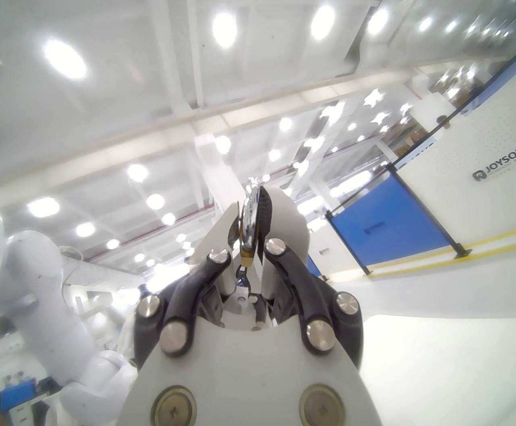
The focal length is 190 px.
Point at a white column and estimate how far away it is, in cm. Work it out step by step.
Position in the image: (223, 184)
Edges: (204, 179), (229, 167)
Apparent span = √((229 - 204)² + (179 - 167)²) = 28 px
Physical span ≈ 47.8 cm
Depth = focal length · physical span / apparent span = 190 · 47.8 / 28 = 324.4 cm
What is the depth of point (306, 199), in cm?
736.4
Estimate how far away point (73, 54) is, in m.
2.236
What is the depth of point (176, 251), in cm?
755.2
